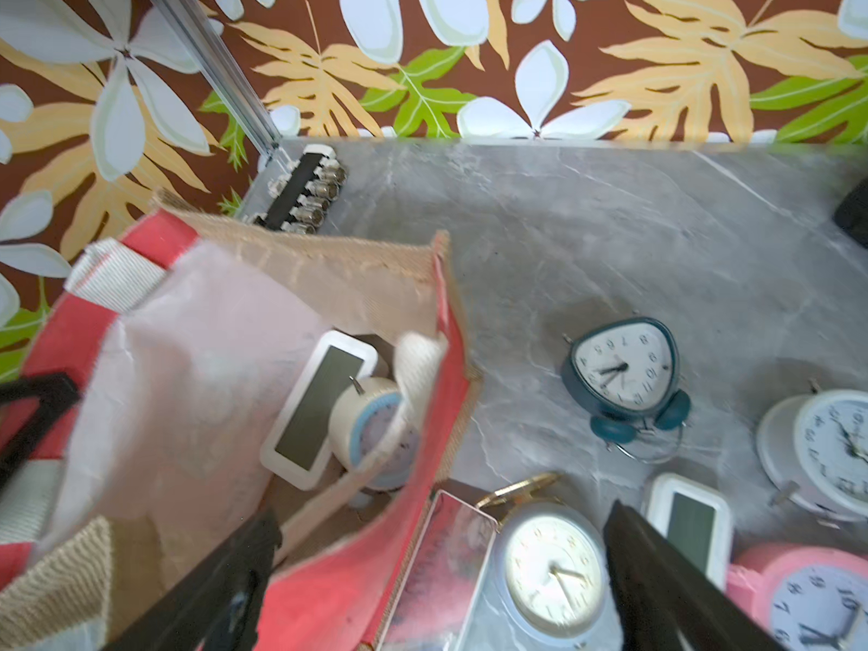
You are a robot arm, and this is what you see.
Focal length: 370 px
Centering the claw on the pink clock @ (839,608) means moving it 26.8 centimetres right and 17.7 centimetres down.
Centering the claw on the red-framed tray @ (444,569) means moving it 0.8 centimetres right and 23.3 centimetres down.
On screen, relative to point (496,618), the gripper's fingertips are higher.
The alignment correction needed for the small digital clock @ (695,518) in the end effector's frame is 19.6 centimetres right and 15.6 centimetres down.
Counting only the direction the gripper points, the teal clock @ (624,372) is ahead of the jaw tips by 20.3 centimetres.
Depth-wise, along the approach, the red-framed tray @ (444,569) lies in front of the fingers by 13.3 centimetres.
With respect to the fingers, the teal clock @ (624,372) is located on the right.
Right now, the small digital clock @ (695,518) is 27.9 centimetres from the gripper tips.
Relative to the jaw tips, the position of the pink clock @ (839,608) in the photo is lower.
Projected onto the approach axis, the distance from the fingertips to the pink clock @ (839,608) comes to 7.7 centimetres.
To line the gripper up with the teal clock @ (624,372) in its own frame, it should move 16.2 centimetres right and 8.7 centimetres down.
